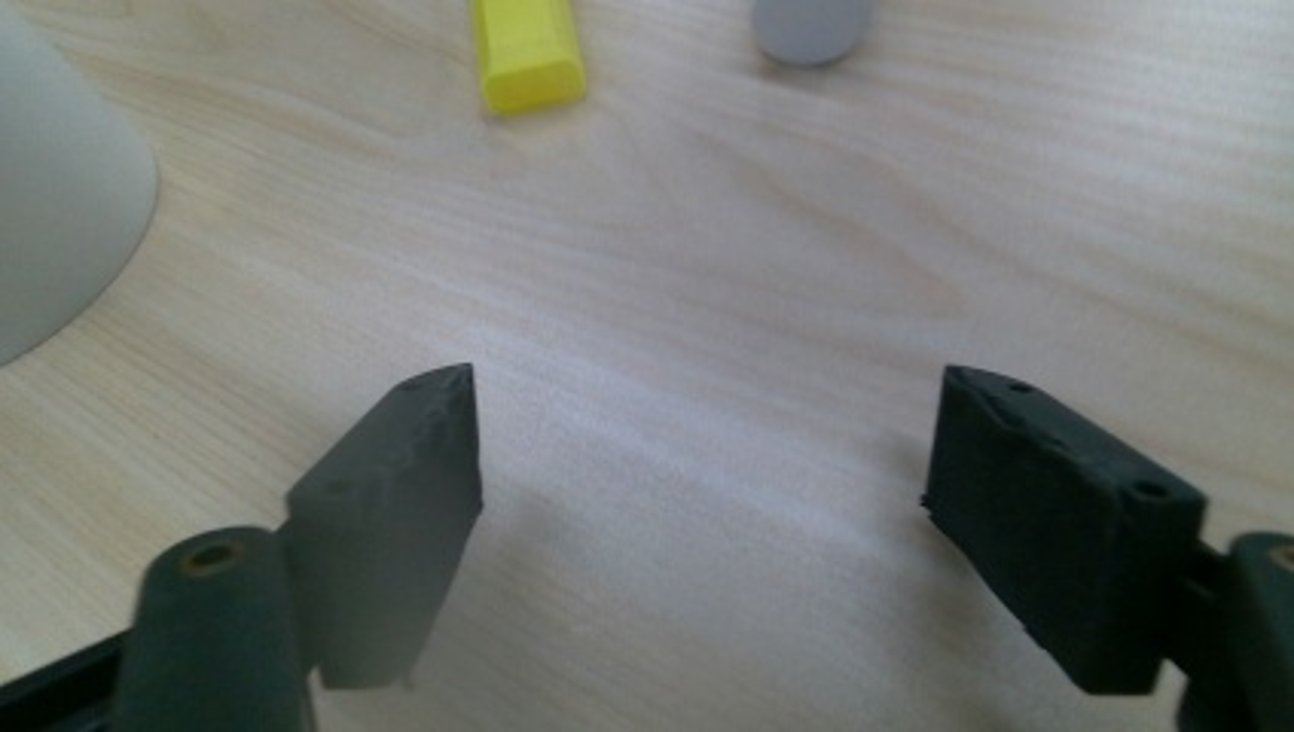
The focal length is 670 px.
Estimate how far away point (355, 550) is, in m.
0.063
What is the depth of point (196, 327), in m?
0.138
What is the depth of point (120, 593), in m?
0.114
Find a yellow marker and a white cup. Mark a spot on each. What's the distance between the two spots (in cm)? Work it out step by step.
Yellow marker: pixel (526, 44), depth ≈ 14.8 cm
White cup: pixel (77, 169), depth ≈ 13.7 cm
Offset across the image ≈ 9.7 cm
Depth offset = 14.8 - 13.7 = 1.1 cm
Total distance = √(offset across the image² + depth offset²) = √(9.7² + 1.1²) = 9.8 cm
